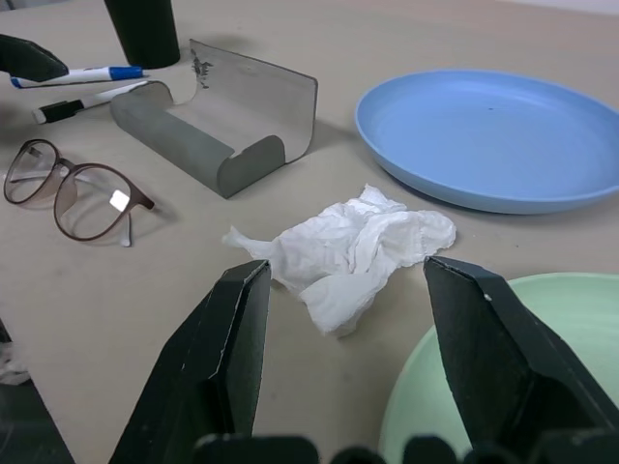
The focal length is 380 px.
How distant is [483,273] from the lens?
81 mm

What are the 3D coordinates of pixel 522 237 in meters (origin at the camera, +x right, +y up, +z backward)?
(0.119, -0.003, -0.205)

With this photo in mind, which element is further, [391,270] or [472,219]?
[472,219]

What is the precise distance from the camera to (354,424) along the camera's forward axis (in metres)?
0.136

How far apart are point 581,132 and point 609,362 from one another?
0.195m

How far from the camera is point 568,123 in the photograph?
11.27 inches

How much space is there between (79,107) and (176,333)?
356 mm

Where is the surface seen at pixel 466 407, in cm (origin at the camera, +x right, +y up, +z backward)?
(3.3, -3.6, -7.6)

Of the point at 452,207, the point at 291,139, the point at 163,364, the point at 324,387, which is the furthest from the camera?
the point at 291,139

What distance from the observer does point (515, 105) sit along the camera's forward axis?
311mm

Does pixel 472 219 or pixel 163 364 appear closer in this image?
pixel 163 364

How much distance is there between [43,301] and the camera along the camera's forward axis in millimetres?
192

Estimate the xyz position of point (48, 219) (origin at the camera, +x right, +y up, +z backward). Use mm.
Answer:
(-163, 7, -239)

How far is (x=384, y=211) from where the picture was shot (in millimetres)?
201

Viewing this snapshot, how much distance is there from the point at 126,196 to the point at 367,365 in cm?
18.6

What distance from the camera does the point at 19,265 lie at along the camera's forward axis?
213 millimetres

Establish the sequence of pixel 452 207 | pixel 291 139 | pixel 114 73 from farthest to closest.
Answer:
pixel 114 73 → pixel 291 139 → pixel 452 207

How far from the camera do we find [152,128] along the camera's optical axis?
11.10 inches

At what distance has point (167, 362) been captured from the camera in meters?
0.064

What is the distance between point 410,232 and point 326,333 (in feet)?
0.217

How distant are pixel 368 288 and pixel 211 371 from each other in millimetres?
108

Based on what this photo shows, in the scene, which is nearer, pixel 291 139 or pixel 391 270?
pixel 391 270

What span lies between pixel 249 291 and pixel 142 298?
0.427ft
